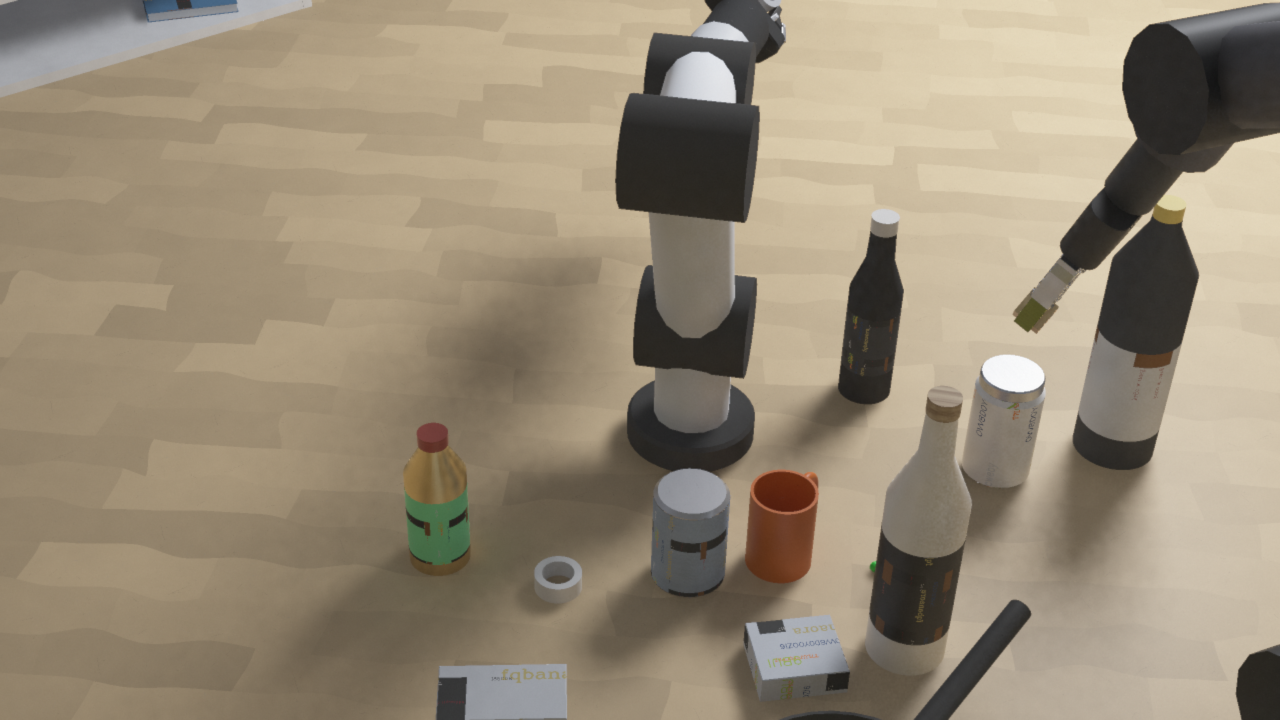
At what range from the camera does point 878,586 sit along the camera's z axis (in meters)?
1.555

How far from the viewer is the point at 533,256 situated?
7.069 ft

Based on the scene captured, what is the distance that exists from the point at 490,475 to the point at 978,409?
519 millimetres

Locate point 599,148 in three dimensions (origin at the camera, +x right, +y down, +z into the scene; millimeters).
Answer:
(-57, -298, 2383)

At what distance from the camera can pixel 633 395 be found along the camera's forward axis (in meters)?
1.874

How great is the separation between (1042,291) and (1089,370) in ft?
1.045

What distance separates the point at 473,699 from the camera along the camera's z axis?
1.321 metres

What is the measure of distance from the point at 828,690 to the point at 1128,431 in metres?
0.482

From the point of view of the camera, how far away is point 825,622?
1600 millimetres

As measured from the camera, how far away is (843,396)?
6.339 ft

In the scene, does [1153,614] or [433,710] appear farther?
[1153,614]

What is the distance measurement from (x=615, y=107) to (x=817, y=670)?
45.52 inches

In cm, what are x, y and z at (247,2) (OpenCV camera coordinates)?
(-62.8, -57.2, 270.8)

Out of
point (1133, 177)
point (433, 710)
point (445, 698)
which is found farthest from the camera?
point (433, 710)

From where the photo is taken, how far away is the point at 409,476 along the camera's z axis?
1624mm

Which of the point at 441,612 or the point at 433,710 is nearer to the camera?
the point at 433,710

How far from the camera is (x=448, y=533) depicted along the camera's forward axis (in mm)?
1651
